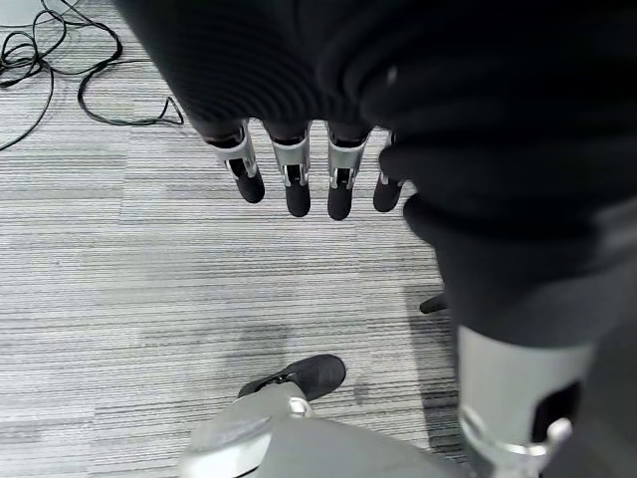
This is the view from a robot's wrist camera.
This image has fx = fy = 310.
[request] Compute the depth of pixel (225, 387) in camera coordinates. Tell me briefly.
[reply] The camera sees pixel (225, 387) at a depth of 50.1 centimetres.
[request] Compute the depth of pixel (370, 423) in camera coordinates. Tell me briefly.
[reply] The camera sees pixel (370, 423) at a depth of 50.7 centimetres.
[request] Compute the depth of pixel (396, 280) in camera coordinates. Tell me briefly.
[reply] The camera sees pixel (396, 280) at a depth of 58.5 centimetres.
